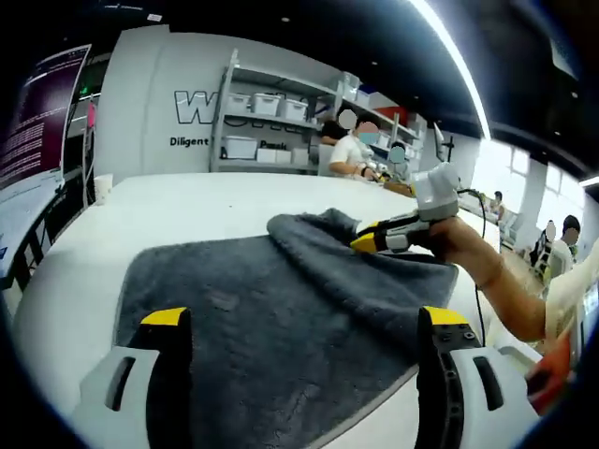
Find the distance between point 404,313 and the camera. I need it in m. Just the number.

0.170

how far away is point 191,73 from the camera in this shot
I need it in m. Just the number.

1.675

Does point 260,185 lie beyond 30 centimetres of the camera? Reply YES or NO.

YES.

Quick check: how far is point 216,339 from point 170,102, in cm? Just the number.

275.9

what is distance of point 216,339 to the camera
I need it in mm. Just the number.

148

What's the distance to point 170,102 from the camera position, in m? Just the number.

1.710

